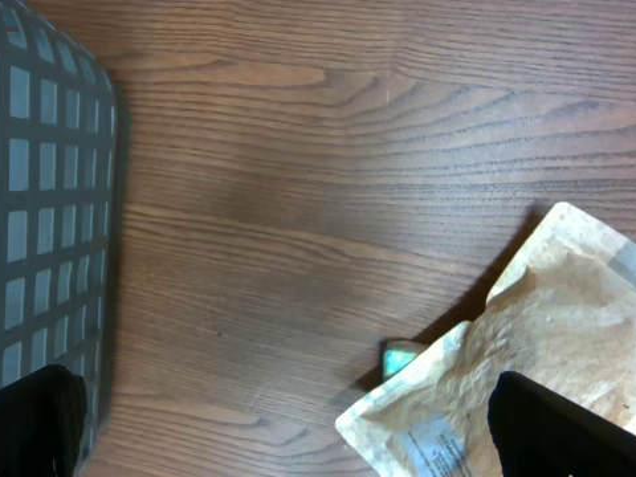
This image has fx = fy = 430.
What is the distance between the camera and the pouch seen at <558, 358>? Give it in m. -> I'd estimate 0.244 m.
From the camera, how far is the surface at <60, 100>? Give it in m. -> 0.229 m, roughly.
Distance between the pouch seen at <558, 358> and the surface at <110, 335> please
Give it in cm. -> It comes to 32.5 cm.
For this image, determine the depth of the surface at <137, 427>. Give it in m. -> Maybe 0.373 m.
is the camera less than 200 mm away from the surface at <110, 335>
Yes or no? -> No
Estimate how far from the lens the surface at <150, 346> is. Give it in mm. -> The surface at <150, 346> sits about 361 mm away.
